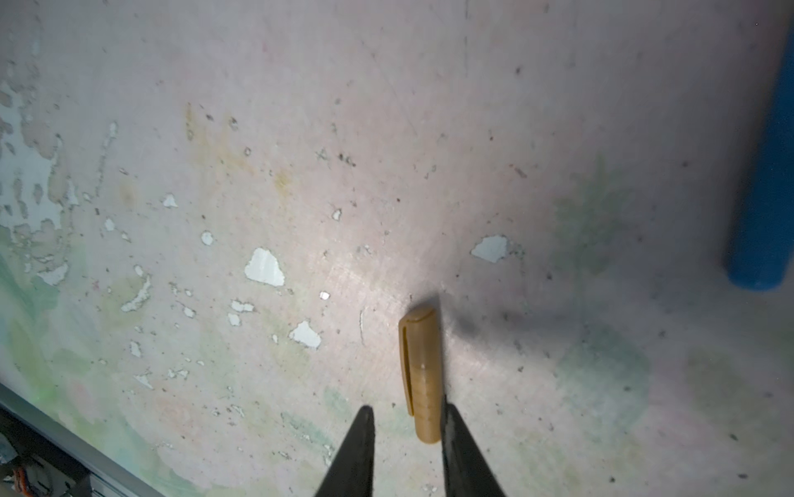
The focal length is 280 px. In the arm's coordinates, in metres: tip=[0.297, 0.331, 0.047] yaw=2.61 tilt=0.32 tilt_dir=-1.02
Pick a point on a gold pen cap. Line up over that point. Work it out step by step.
Gold pen cap: at (421, 365)
Spot straight below the gripper: (414, 380)
Gap right in the picture ≈ 0.002 m
Gap up in the picture ≈ 0.006 m
Picture right, in the arm's axes = (cos(yaw), sin(yaw)) = (cos(2.61), sin(2.61)) = (-0.862, 0.507)
Picture up, in the arm's axes = (-sin(yaw), cos(yaw)) = (-0.507, -0.862)
Move = gap right × picture right + gap up × picture up = 0.002 × (-0.862, 0.507) + 0.006 × (-0.507, -0.862) = (-0.005, -0.004) m
New position = tip + move = (0.297, 0.331) + (-0.005, -0.004) = (0.292, 0.327) m
Length of the move = √((-0.005)² + (-0.004)²) = 0.006 m
Lined up to begin with (within 0.02 m)? 0.006 < 0.02, so yes
